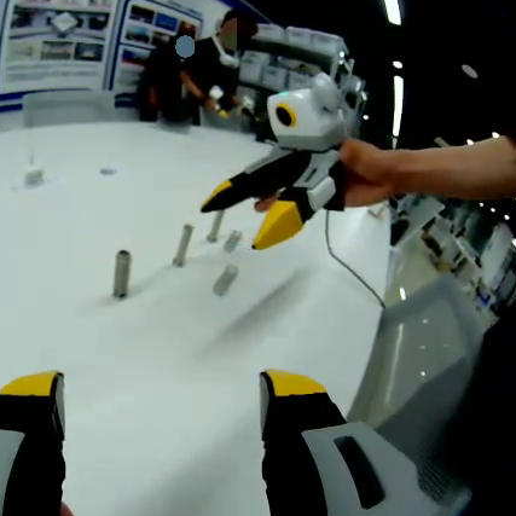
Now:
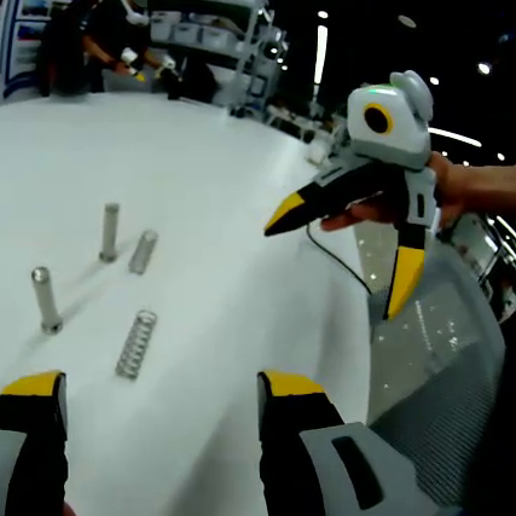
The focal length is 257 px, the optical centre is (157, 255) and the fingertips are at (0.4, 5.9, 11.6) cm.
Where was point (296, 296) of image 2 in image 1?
[316, 307]
